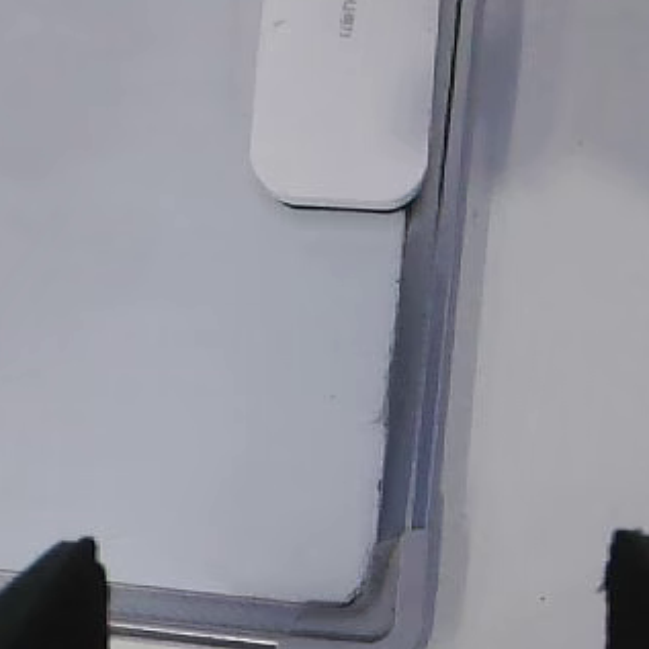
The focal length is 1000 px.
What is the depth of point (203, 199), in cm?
37.2
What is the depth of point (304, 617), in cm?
33.4
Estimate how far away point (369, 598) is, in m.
0.334
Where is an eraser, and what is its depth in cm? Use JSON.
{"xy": [347, 70], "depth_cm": 34.3}
